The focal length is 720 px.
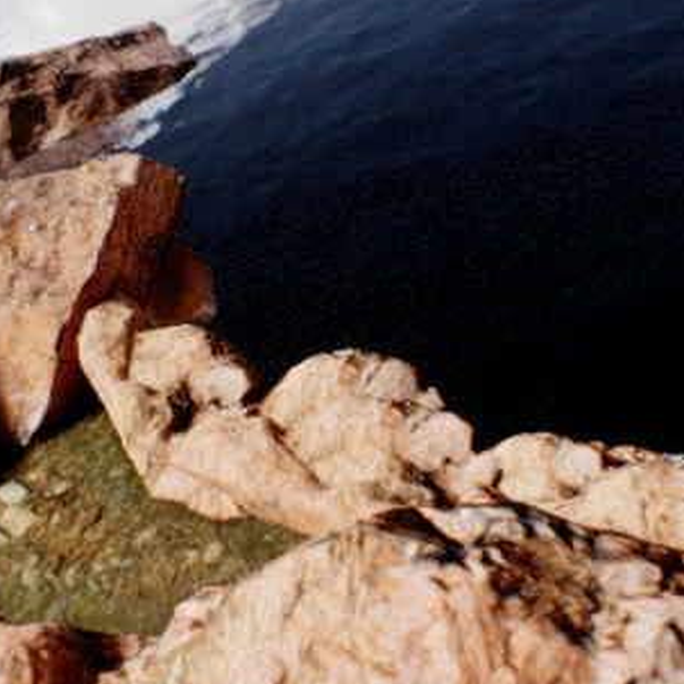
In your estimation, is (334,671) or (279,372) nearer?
(334,671)

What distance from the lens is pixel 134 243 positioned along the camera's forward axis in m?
48.9

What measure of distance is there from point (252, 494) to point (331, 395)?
771 cm

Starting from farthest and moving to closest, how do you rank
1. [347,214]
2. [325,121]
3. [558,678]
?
[325,121] > [347,214] > [558,678]

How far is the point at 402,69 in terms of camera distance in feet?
210

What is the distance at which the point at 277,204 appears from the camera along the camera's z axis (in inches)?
2143

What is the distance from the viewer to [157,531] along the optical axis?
33350 mm

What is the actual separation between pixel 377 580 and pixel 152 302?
111 feet

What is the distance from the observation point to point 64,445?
40.2 m

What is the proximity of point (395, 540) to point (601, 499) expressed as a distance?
8.68 m

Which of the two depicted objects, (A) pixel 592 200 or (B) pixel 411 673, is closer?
(B) pixel 411 673

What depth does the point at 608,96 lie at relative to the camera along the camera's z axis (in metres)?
51.5

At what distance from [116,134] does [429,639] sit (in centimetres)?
6724

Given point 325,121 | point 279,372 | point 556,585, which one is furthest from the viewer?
point 325,121

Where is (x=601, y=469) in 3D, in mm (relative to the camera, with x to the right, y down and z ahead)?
(9798, 4774, 31053)

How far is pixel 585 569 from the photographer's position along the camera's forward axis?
22.2m

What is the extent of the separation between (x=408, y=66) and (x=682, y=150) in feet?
87.2

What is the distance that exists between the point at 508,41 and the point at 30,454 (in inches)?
1953

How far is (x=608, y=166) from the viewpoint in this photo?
46.4 meters

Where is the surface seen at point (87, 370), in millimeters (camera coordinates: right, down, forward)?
(-14803, 1551, 40305)

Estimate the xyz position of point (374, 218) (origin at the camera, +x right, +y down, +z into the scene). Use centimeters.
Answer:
(193, -860, 4965)

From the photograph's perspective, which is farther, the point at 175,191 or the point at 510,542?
the point at 175,191

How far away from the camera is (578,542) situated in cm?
2307
